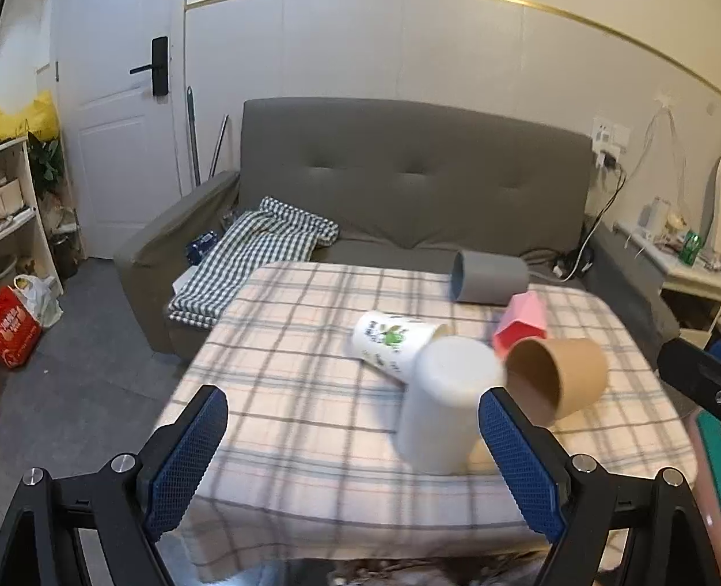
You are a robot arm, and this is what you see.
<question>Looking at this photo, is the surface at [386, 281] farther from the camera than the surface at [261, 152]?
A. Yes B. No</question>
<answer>B. No</answer>
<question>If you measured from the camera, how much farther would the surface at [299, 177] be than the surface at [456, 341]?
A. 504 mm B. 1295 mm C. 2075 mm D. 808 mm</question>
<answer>D. 808 mm</answer>
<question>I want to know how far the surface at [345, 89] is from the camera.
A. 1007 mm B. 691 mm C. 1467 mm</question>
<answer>A. 1007 mm</answer>
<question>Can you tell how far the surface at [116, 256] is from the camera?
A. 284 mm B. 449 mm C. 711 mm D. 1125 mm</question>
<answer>C. 711 mm</answer>
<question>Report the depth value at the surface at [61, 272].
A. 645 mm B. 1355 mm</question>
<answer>B. 1355 mm</answer>
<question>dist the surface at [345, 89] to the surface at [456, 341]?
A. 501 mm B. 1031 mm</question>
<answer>B. 1031 mm</answer>
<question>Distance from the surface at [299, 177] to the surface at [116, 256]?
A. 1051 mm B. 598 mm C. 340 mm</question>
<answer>B. 598 mm</answer>
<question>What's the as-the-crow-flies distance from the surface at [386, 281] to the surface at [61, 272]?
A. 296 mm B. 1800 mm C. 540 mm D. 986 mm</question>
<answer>B. 1800 mm</answer>
